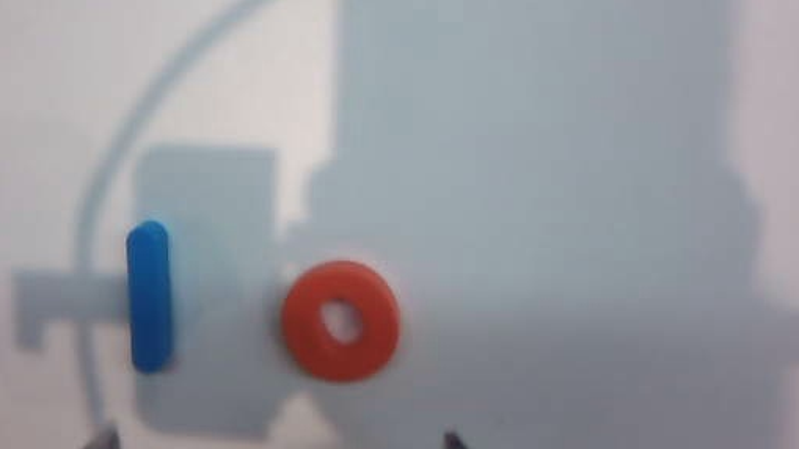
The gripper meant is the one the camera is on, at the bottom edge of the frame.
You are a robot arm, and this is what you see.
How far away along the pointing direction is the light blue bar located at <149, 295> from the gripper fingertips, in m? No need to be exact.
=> ~0.05 metres.
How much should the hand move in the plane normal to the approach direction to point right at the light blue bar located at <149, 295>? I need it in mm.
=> Left: 34 millimetres, down: 20 millimetres.
